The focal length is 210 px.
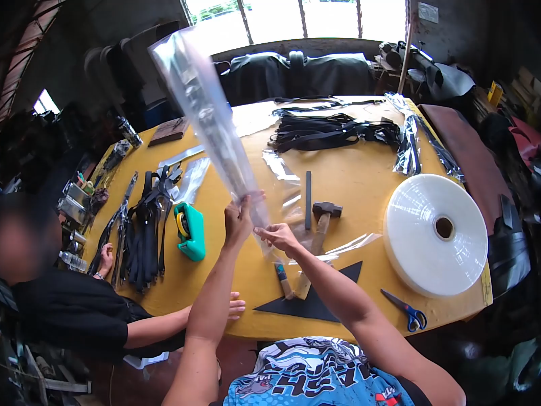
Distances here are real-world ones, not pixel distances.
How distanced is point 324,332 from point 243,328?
9.95 inches

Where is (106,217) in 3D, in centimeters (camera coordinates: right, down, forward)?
(-96.5, 8.0, 94.2)

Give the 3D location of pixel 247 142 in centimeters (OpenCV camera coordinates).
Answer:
(-12.1, -31.3, 104.8)

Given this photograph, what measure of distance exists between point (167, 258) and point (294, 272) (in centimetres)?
50.5

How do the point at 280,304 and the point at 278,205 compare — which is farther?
the point at 278,205

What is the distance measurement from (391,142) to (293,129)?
0.486 meters

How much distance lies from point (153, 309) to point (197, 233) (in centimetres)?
36.7

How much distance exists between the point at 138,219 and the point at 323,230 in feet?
2.762

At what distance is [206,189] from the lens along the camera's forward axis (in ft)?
3.497

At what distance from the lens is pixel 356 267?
0.600 metres

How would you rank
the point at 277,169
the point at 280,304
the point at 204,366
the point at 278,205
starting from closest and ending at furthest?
the point at 204,366 → the point at 280,304 → the point at 278,205 → the point at 277,169

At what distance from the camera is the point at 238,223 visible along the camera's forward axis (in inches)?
17.06

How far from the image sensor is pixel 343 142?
89.4 cm

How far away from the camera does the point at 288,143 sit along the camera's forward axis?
92.2 centimetres

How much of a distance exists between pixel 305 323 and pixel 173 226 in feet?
2.142

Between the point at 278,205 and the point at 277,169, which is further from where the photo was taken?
the point at 277,169

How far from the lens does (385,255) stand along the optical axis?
59.0cm

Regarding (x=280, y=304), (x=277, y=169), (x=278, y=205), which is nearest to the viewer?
(x=280, y=304)

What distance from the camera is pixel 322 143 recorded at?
901 mm

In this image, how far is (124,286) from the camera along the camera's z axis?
2.292 ft

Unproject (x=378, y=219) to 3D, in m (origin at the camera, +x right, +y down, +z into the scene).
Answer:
(0.385, 0.057, 0.674)

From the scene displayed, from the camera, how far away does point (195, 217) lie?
752 millimetres
